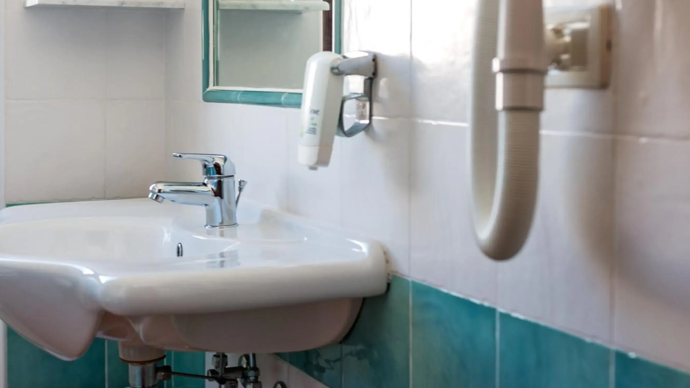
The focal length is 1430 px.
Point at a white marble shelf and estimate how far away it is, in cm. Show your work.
Position in the image: (101, 2)
Endpoints: (23, 2), (183, 4)
Apparent size = sqrt((183 - 23)**2 + (4 - 2)**2) = 160 px
Physical size ~ 27.8 cm
Distance = focal length * physical size / apparent size = 1430 * 27.8 / 160 = 248.5 cm
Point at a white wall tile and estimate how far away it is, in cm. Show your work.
Position in the image: (568, 241)
Endpoints: (557, 326), (580, 136)
Apparent size = sqrt((580 - 557)**2 + (326 - 136)**2) = 191 px
Physical size ~ 21.6 cm
Distance = focal length * physical size / apparent size = 1430 * 21.6 / 191 = 161.7 cm
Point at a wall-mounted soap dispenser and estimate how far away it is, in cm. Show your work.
Position in the image: (331, 103)
Endpoints: (309, 167), (350, 53)
Apparent size = sqrt((350 - 309)**2 + (167 - 53)**2) = 121 px
Physical size ~ 16.5 cm
Distance = focal length * physical size / apparent size = 1430 * 16.5 / 121 = 195.0 cm
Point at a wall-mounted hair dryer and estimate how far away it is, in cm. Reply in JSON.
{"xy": [510, 66], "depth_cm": 148.6}
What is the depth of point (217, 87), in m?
2.438
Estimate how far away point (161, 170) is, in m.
2.686
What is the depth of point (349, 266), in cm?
188.5
